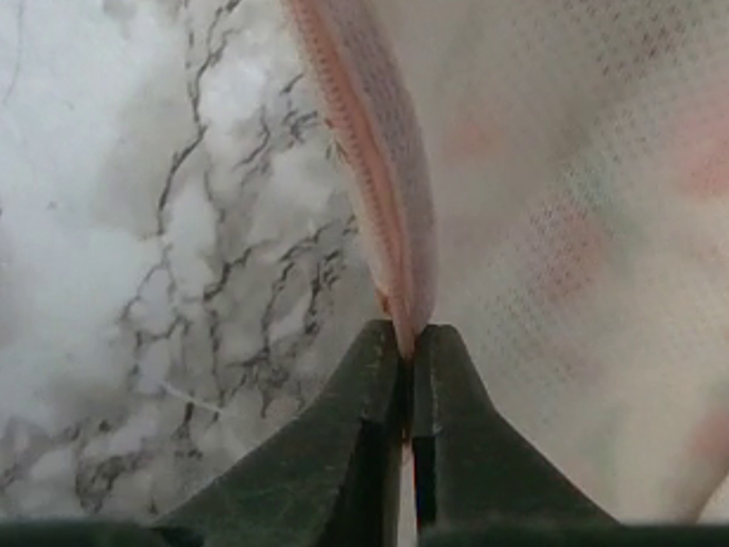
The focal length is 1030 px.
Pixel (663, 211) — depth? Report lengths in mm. Depth: 222 mm.
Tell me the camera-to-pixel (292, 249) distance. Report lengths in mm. About 258 mm from the camera.
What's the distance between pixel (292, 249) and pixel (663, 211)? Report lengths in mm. Roughly 92 mm in a straight line.
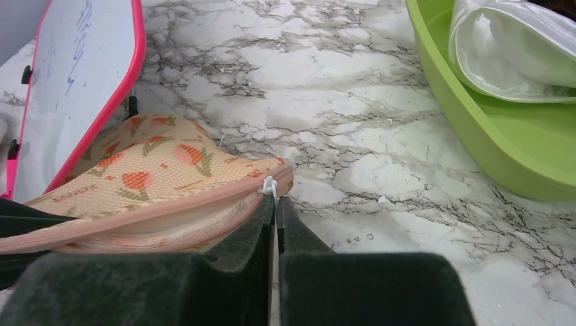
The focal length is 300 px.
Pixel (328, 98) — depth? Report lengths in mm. Depth: 345 mm.
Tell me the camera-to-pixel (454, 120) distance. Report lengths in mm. About 263 mm from the camera.
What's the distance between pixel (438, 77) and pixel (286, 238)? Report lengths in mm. Roughly 224 mm in a straight line.
